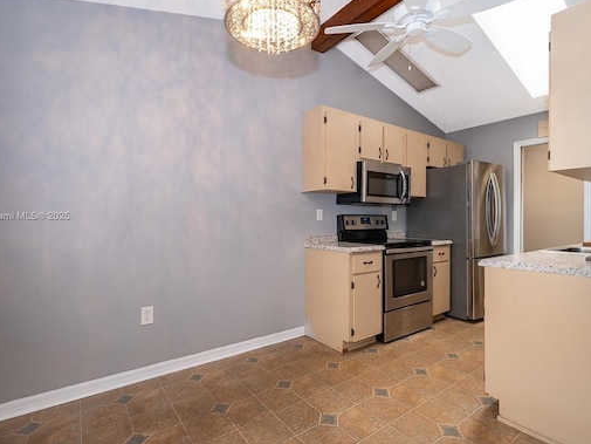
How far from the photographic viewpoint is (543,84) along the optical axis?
3.27 meters

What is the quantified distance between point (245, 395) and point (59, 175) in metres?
1.82

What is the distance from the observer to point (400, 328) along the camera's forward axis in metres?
2.95

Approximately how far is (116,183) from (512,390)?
2.70 metres

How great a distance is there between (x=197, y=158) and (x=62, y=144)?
0.85 m

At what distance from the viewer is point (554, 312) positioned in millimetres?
1558

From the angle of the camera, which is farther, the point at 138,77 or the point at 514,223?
the point at 514,223

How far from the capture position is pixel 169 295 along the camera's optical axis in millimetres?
2375

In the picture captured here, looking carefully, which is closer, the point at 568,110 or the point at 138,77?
the point at 568,110

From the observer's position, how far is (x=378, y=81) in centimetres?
372

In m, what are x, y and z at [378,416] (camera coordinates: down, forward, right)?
(1.10, 1.82, 0.47)

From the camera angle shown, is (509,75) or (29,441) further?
(509,75)

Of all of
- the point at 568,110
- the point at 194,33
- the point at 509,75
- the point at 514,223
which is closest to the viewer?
the point at 568,110

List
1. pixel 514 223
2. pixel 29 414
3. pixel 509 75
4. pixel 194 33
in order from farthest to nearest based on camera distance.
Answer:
pixel 514 223
pixel 509 75
pixel 194 33
pixel 29 414

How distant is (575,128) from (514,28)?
79.5 inches

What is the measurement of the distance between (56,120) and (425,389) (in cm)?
291

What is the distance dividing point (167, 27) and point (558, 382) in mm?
3248

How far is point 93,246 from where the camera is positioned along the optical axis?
2090mm

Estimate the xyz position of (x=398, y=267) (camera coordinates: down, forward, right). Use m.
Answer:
(0.42, 2.96, 0.96)

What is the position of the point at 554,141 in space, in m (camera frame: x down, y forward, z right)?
(-0.38, 1.46, 1.20)

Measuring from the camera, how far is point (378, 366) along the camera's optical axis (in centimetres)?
243

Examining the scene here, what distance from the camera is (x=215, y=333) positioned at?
8.47 feet

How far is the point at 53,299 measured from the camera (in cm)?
197
